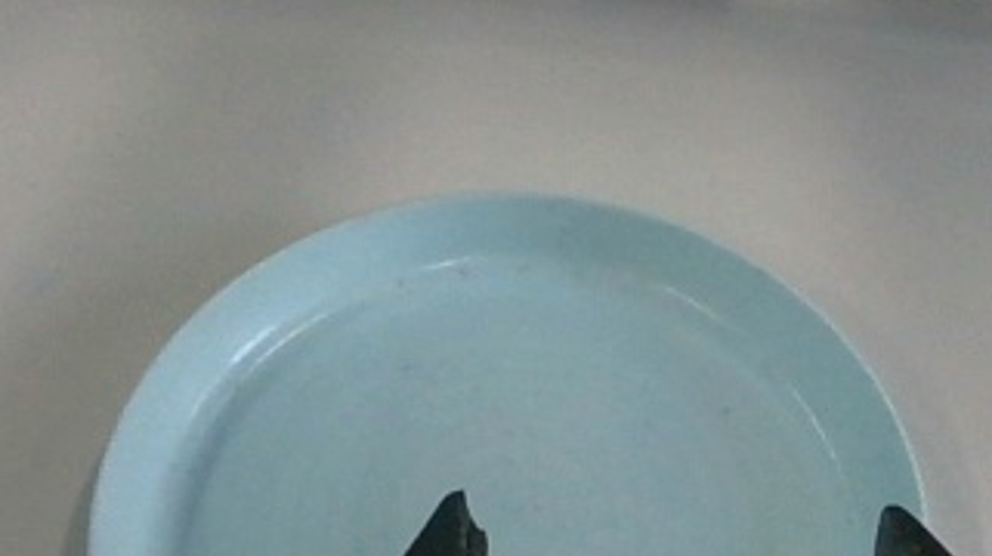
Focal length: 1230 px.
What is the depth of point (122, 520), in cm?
26.7
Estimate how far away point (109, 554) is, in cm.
25.9
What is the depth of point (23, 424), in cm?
30.4
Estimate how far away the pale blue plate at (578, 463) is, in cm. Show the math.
Real span ~ 18.6 cm
Endpoints: (90, 539), (893, 415)
Span in the image = sqrt((893 - 90)**2 + (539 - 415)**2) = 813 px
Distance from the camera = focal length * real span / span in the image = 1230 * 18.6 / 813 = 28.1 cm
